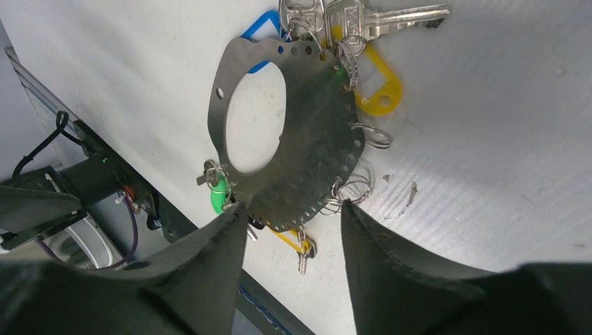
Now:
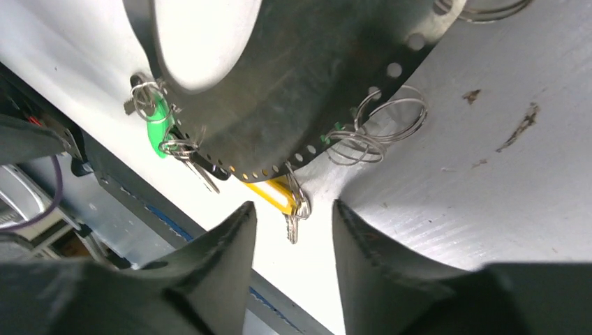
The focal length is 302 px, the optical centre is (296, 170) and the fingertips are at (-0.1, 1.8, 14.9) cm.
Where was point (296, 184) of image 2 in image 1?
[306, 231]
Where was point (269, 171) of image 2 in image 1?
[291, 223]
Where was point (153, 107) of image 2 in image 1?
[218, 181]
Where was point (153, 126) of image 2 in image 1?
[215, 194]
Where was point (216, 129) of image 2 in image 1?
[258, 197]
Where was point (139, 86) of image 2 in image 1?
[210, 168]
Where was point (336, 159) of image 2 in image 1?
[328, 214]
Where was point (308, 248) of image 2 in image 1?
[315, 280]
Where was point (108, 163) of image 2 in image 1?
[174, 219]
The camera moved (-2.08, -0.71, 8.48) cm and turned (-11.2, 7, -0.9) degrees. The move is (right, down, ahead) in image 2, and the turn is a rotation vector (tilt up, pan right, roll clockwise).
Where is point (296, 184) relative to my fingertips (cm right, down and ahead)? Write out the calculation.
Same point in image 1: (306, 231)
Lens distortion: small
Corrected for the turn = (306, 231) rotated by (11.2, -7, 0.9) degrees = (269, 171)
Parallax in x = 269 - 296 = -27 px
Pixels from centre = 269 - 296 = -27 px
Depth = (focal length · move right - pixels from centre · move ahead) / parallax = (302 · (-2.08) - (-27) · 8.48) / (-27) = (-628.16 - (-228.96)) / (-27) = -399.2 / (-27) = 14.8 cm
Right of the camera = (x - centre x) · depth / focal length = (296 - 296) · 14.8 / 302 = 0.0 cm
Down from the camera = (y - centre y) · depth / focal length = (184 - 170) · 14.8 / 302 = 0.7 cm
Offset = (right, down, depth) - fingertips = (0.0, 0.7, 14.8) - (-0.1, 1.8, 14.9) = (0.1, -1.1, -0.1) cm
Is that point where the fingertips would close? maybe
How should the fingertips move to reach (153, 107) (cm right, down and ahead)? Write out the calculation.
Same point in image 1: (218, 181)
Lens distortion: small
Corrected for the turn = (218, 181) rotated by (11.2, -7, 0.9) degrees = (176, 119)
Parallax in x = 176 - 153 = 23 px
Pixels from centre = 176 - 296 = -120 px
Depth = (focal length · move right - pixels from centre · move ahead) / parallax = (302 · (-2.08) - (-120) · 8.48) / 23 = (-628.16 - (-1017.6)) / 23 = 389.44 / 23 = 16.9 cm
Right of the camera = (x - centre x) · depth / focal length = (153 - 296) · 16.9 / 302 = -8.0 cm
Down from the camera = (y - centre y) · depth / focal length = (107 - 170) · 16.9 / 302 = -3.5 cm
Offset = (right, down, depth) - fingertips = (-8.0, -3.5, 16.9) - (-0.1, 1.8, 14.9) = (-7.9, -5.3, 2.0) cm
Is that point where the fingertips would close? no
